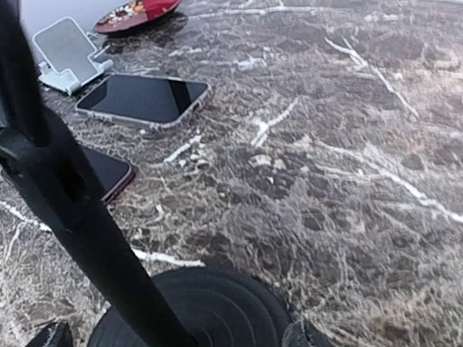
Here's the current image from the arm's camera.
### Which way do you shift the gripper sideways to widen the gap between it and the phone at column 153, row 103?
right

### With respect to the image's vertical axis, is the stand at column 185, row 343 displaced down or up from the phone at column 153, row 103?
down

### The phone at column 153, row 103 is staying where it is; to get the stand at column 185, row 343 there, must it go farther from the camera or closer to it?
farther

